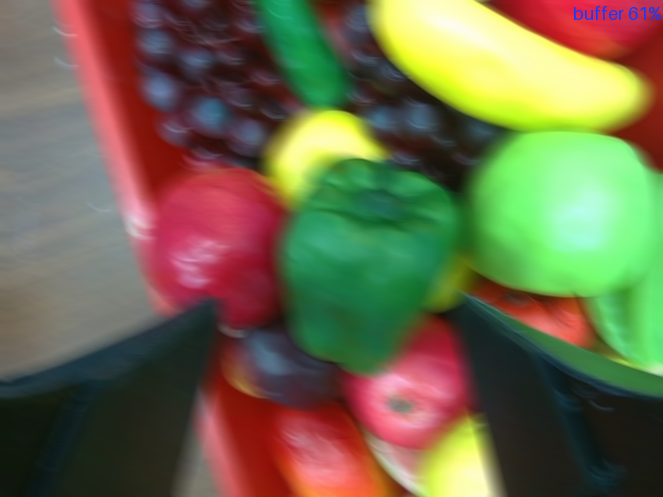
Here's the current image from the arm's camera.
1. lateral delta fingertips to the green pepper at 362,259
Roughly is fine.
1 centimeter right
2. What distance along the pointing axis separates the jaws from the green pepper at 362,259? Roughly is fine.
about 1 centimeter
